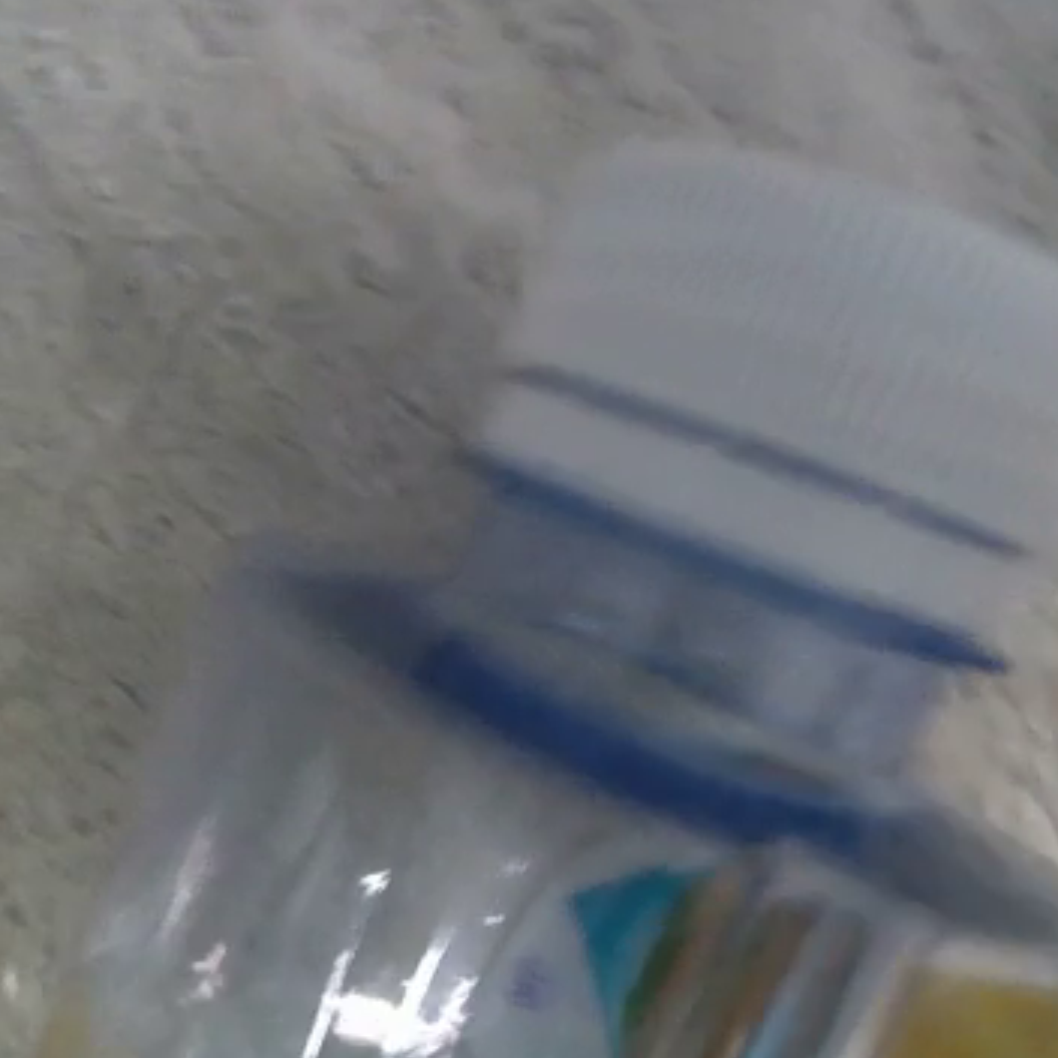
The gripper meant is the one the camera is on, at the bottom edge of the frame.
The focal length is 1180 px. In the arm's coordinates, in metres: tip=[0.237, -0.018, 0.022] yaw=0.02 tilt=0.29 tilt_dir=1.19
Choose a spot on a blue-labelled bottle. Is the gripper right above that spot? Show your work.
Blue-labelled bottle: pixel (548, 957)
Going straight down, the gripper lands at: (409, 1034)
Gap right in the image ~ 0.009 m
Gap up in the image ~ 0.011 m
Image right, in the arm's axes = (cos(yaw), sin(yaw)) = (cos(0.02), sin(0.02)) = (1.000, 0.020)
Image up, in the arm's axes = (-sin(yaw), cos(yaw)) = (-0.020, 1.000)
Move = gap right * image right + gap up * image up = 0.009 * (1.000, 0.020) + 0.011 * (-0.020, 1.000) = (0.009, 0.011) m
Goal = tip + move = (0.237, -0.018) + (0.009, 0.011) = (0.246, -0.007) m
Distance to move = sqrt(0.009**2 + 0.011**2) = 0.014 m
Lined up (within 0.02 m)? 0.014 < 0.02, so yes
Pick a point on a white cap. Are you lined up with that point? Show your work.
White cap: pixel (804, 371)
Going straight down, the gripper lands at: (409, 1034)
Gap right in the image ~ 0.032 m
Gap up in the image ~ 0.051 m
Image right, in the arm's axes = (cos(yaw), sin(yaw)) = (cos(0.02), sin(0.02)) = (1.000, 0.020)
Image up, in the arm's axes = (-sin(yaw), cos(yaw)) = (-0.020, 1.000)
Move = gap right * image right + gap up * image up = 0.032 * (1.000, 0.020) + 0.051 * (-0.020, 1.000) = (0.031, 0.052) m
Goal = tip + move = (0.237, -0.018) + (0.031, 0.052) = (0.268, 0.034) m
Distance to move = sqrt(0.031**2 + 0.052**2) = 0.061 m
Lined up (within 0.02 m)? 0.061 >= 0.02, so no
